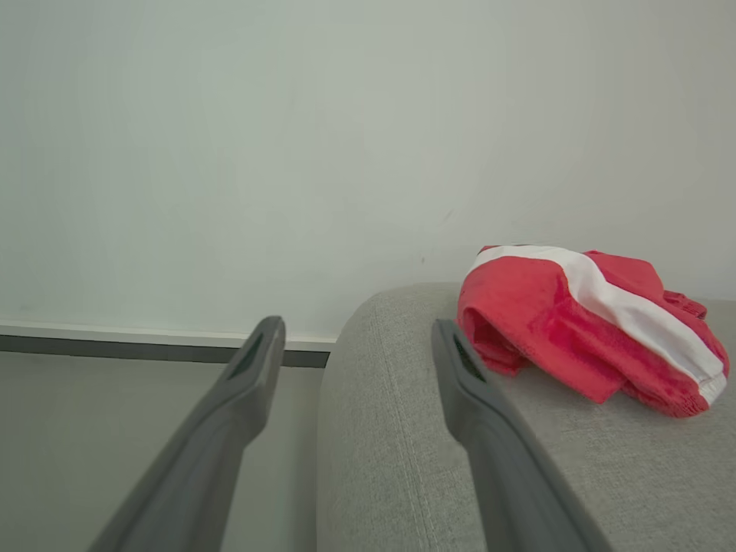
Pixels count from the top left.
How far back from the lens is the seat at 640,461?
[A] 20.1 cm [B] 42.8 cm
[A]
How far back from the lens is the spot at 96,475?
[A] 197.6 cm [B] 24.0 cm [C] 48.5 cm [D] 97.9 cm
[C]
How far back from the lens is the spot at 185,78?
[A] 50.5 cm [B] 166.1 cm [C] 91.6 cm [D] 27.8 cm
[A]
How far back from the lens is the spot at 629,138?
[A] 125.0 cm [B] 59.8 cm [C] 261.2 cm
[B]
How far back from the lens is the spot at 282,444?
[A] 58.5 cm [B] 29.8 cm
[A]
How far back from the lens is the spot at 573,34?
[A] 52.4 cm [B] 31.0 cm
[A]
